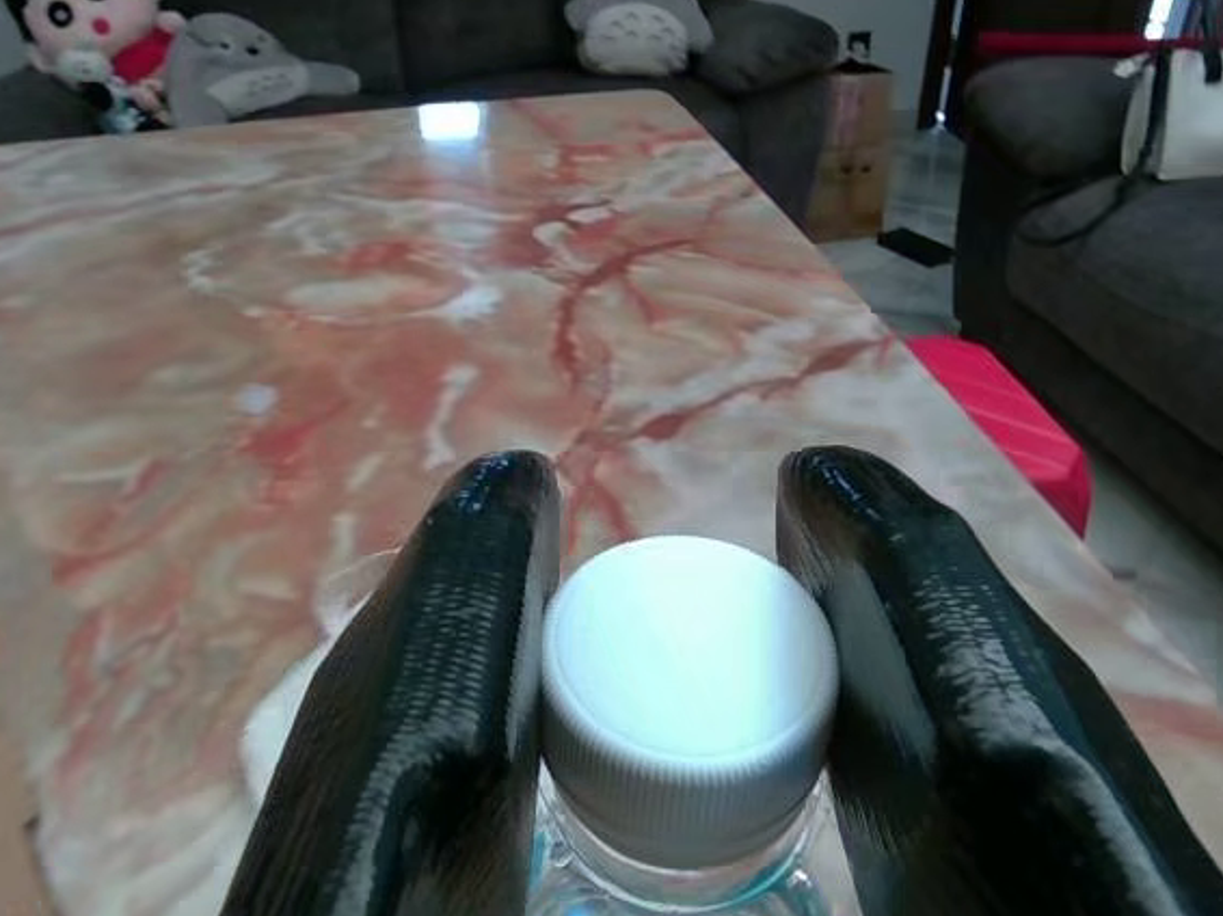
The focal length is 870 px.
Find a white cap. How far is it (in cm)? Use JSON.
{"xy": [688, 653], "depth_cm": 7.8}
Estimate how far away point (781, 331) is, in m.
0.40
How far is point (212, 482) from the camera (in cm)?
31.5
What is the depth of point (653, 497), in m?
0.30
